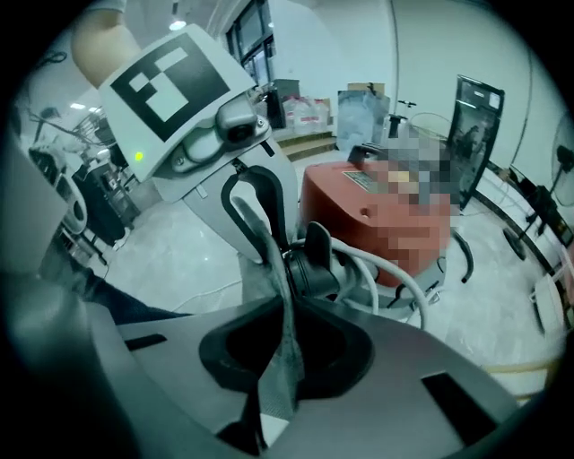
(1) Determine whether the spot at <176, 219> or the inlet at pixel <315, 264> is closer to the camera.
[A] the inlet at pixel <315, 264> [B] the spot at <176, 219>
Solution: A
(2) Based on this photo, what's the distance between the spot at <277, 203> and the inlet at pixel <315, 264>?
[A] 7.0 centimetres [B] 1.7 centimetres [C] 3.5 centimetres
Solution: A
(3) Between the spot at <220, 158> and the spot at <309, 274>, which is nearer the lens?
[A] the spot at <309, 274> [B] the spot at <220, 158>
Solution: B
